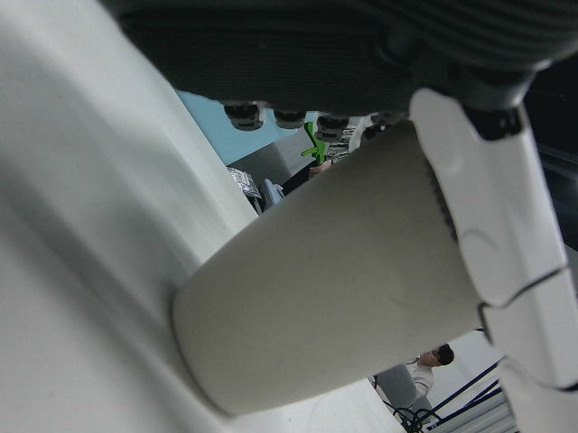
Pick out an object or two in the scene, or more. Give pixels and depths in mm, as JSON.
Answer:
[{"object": "cup", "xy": [333, 290], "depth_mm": 112}]

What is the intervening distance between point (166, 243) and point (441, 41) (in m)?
0.151

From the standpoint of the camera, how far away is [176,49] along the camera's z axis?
80mm

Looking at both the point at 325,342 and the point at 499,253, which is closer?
the point at 499,253

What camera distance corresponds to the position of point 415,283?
105 millimetres

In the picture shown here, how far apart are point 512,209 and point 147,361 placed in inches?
4.14

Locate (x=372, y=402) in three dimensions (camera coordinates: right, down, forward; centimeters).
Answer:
(10.3, 23.6, 52.3)

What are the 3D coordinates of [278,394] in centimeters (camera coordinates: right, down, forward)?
(-0.4, 5.8, 13.3)

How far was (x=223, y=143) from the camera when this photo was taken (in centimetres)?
45.4

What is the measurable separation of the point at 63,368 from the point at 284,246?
0.061 metres

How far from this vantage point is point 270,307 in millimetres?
121

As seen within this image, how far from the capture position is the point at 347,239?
0.109 m

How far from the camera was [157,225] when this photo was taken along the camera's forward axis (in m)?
0.187

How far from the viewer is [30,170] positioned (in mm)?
121

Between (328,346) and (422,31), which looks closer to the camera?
(422,31)

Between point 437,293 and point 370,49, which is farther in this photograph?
point 437,293

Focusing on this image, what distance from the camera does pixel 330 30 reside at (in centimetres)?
7.4
